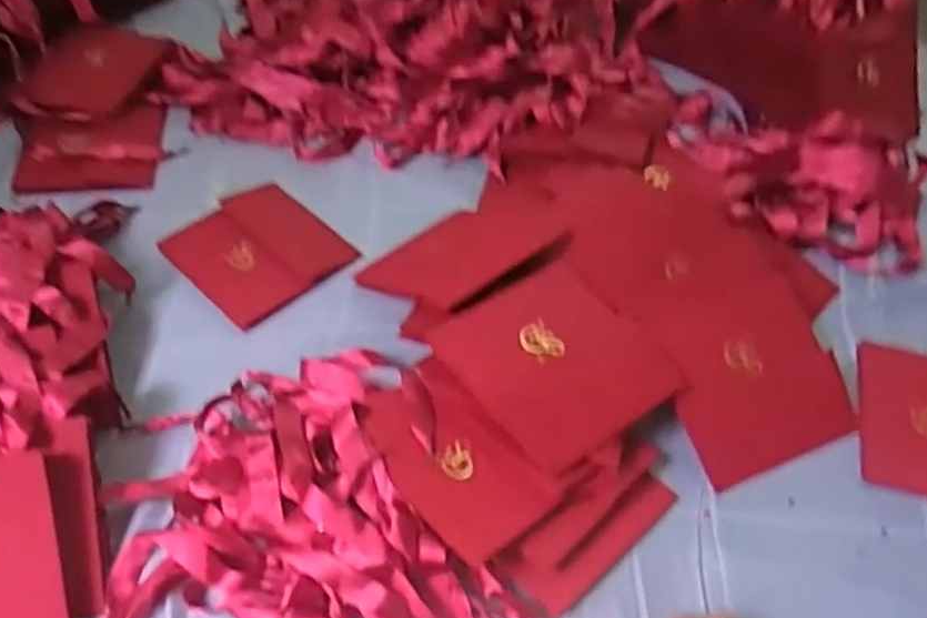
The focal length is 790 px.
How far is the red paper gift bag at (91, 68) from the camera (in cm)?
86.8
